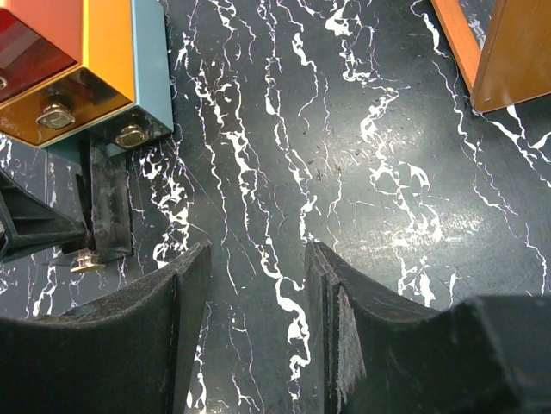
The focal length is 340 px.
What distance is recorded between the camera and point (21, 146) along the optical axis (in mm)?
579

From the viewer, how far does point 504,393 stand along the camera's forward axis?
0.03m

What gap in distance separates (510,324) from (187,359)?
0.345ft

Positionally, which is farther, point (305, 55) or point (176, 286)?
point (305, 55)

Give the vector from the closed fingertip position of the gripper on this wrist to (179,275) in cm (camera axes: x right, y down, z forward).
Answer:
(-2.1, 0.3, -4.6)

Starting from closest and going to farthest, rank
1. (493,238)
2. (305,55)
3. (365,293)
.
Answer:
(365,293) → (493,238) → (305,55)

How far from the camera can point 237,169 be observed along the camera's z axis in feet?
1.35

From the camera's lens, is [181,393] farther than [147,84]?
No

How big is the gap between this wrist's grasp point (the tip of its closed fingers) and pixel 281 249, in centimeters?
21.8

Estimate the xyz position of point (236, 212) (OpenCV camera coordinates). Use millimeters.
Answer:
(-46, 3, 396)

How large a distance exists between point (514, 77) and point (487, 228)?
130 millimetres

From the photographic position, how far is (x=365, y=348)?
0.221 feet

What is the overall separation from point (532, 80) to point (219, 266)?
1.145 ft

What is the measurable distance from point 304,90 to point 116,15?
238 millimetres

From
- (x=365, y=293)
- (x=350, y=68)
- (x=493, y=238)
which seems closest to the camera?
(x=365, y=293)

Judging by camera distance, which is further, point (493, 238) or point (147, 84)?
point (147, 84)

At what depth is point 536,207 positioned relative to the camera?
291 mm

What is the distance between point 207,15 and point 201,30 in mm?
27

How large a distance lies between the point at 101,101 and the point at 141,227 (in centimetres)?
16.0

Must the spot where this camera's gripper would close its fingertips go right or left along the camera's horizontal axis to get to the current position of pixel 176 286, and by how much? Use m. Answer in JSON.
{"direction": "left", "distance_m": 0.022}

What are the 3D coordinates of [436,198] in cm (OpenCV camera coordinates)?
(15.4, -1.1, 32.2)

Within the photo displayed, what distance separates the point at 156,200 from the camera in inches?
17.45

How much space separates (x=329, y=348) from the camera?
106 mm

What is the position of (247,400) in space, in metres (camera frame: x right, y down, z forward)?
(-0.029, 0.191, 0.338)

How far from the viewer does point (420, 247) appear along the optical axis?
31.7cm

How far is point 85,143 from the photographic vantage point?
435 millimetres

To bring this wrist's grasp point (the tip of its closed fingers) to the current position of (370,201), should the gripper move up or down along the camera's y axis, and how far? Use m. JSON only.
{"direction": "up", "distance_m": 0.026}
